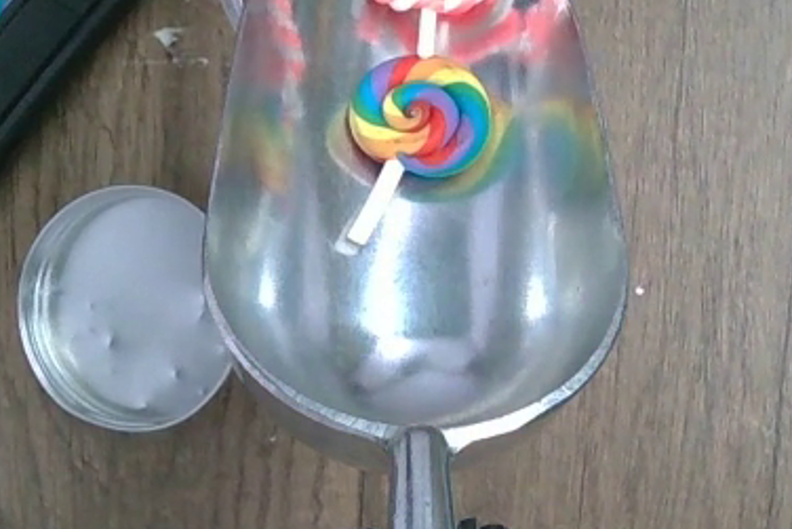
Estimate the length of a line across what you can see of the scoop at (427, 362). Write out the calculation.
Actual size ≈ 4.8 cm
Edge pixels: (228, 346), (591, 376)
Size in pixels = sqrt((591 - 228)^2 + (376 - 346)^2) = 364 px
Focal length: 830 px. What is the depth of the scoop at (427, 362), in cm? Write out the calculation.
Depth = focal length * actual size / size in pixels = 830 * 4.8 / 364 = 10.9 cm
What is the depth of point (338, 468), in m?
0.292
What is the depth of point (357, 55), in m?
0.130
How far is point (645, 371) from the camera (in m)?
0.275
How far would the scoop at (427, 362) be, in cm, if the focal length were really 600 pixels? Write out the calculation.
Depth = focal length * actual size / size in pixels = 600 * 4.8 / 364 = 7.9 cm
